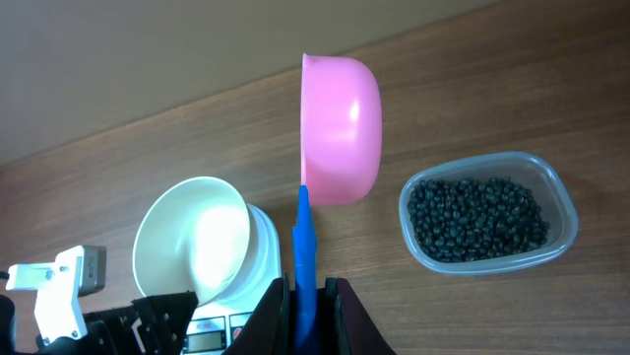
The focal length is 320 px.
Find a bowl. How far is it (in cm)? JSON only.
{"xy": [519, 166], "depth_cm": 34.6}
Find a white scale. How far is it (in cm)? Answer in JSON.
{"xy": [220, 319], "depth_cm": 42.2}
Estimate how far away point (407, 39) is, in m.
0.542
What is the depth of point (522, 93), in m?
0.441
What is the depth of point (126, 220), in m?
0.575
